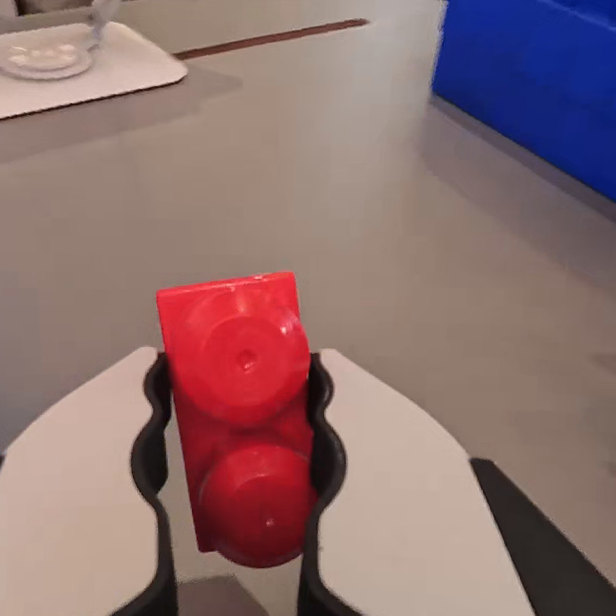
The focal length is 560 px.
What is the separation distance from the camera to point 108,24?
25.14 inches

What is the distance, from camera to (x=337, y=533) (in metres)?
0.076

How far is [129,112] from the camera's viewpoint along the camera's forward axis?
50.4cm

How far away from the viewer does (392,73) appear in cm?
63.7

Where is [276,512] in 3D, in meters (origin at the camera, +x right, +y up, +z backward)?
(-0.007, -0.042, -0.110)

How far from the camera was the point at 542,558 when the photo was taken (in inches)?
2.94

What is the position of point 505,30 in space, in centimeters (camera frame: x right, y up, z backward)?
(15.5, 21.9, -52.3)

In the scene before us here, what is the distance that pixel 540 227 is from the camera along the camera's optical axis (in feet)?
1.484

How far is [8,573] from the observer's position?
64 millimetres

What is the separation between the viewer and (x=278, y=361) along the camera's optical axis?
0.107m

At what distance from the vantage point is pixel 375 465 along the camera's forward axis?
9.0 cm
